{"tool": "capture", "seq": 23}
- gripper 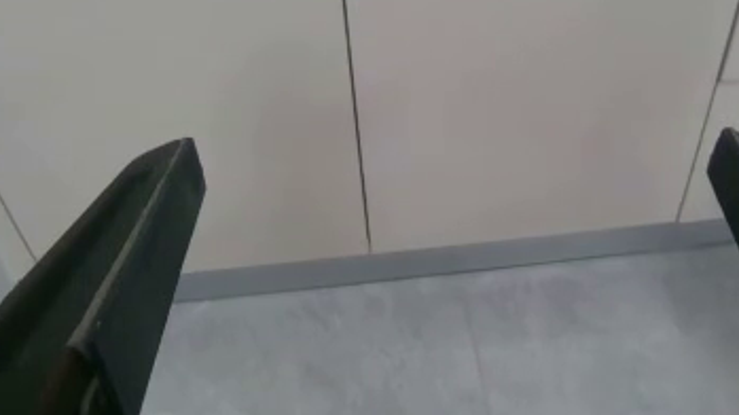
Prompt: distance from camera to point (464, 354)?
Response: 90.8 cm.

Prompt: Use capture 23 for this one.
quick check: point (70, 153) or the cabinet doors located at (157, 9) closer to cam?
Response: The cabinet doors located at (157, 9).

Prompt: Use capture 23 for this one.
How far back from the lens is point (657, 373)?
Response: 86.0 cm.

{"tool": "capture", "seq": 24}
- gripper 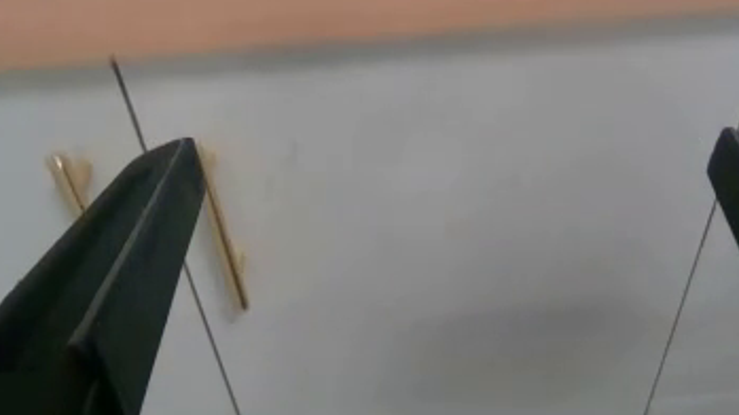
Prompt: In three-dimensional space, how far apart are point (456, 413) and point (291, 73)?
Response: 42.5 cm.

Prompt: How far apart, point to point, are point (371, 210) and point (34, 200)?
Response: 20.2 cm.

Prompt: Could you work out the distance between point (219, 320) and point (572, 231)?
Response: 26.7 cm.

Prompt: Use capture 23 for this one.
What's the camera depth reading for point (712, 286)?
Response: 94.2 cm.

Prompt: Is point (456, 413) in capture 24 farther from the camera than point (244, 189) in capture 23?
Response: No.

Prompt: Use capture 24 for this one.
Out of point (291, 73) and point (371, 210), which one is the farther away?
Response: Point (371, 210).

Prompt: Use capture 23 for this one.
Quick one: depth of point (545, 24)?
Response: 66.3 cm.

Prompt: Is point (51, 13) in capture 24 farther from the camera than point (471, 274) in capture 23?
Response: No.

